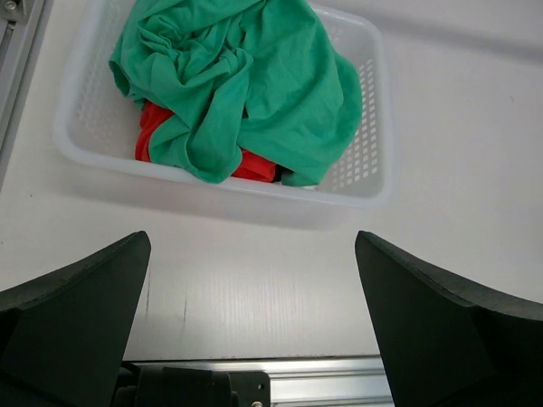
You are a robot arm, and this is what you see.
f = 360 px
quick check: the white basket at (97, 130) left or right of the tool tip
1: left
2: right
1

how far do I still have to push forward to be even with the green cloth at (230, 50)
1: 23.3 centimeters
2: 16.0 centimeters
1

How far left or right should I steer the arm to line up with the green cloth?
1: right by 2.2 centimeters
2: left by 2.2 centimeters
2

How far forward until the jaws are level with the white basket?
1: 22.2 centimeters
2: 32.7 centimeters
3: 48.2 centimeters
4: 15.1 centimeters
1

